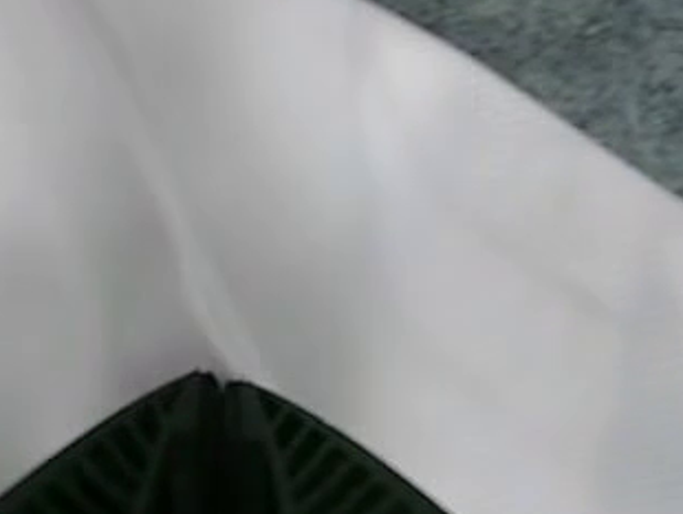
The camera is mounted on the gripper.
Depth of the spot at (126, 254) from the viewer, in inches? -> 5.6
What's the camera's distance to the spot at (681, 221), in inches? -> 6.3
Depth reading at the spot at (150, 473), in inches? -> 4.3
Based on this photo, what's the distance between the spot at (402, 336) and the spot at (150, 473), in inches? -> 1.8
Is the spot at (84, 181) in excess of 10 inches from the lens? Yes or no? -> No
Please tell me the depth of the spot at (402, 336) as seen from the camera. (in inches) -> 5.6
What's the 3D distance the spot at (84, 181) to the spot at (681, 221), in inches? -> 3.7
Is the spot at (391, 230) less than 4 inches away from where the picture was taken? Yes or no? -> No
